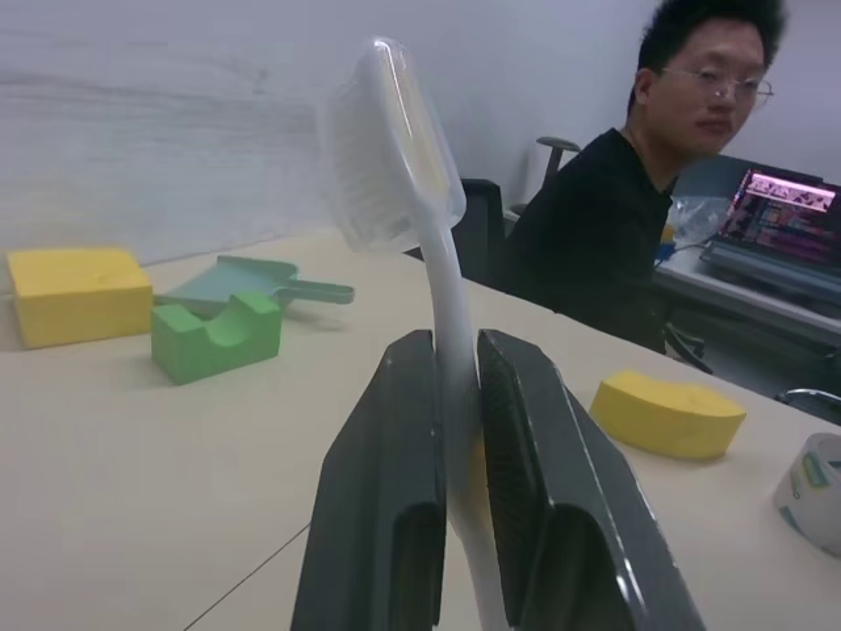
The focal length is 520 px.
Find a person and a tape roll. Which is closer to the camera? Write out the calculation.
Person: pixel (618, 225), depth ≈ 86.3 cm
Tape roll: pixel (818, 488), depth ≈ 36.2 cm
Compare the depths: 36.2 < 86.3
Answer: tape roll
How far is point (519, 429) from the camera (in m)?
0.067
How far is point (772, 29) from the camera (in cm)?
80.6
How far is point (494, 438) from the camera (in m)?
0.074
